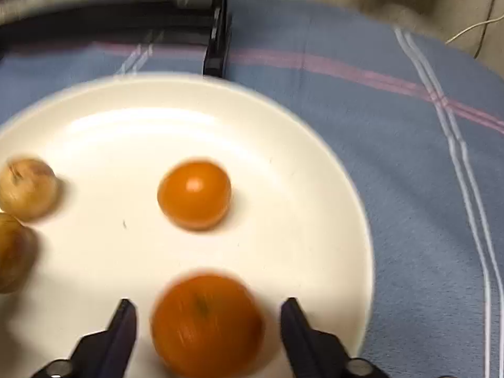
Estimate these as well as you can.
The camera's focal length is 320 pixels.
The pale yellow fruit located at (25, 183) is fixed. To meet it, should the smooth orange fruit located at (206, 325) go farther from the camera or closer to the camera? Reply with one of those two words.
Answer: farther
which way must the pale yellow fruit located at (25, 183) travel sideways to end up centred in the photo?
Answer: right
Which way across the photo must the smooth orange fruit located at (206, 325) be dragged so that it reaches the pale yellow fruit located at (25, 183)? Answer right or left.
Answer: left
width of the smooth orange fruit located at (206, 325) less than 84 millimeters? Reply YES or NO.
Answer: YES
